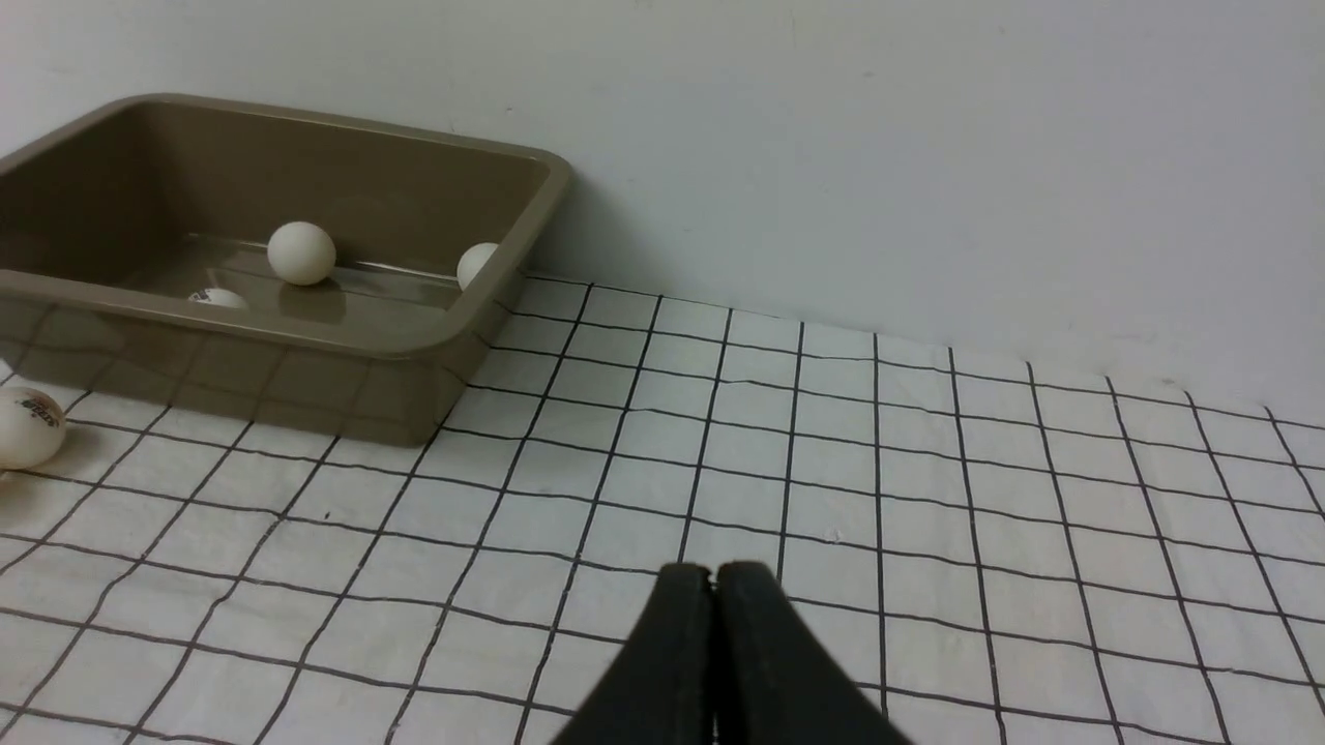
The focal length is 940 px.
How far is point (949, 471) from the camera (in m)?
0.516
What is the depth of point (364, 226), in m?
0.621
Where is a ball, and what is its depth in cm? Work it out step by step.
Pixel: (301, 249)
Endpoints: (301, 221), (301, 285)
Apparent size = 285 - 221 = 64 px
Real size ~ 3.9 cm
Depth = focal length * real size / apparent size = 940 * 3.9 / 64 = 57.3 cm
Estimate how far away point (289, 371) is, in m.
0.458
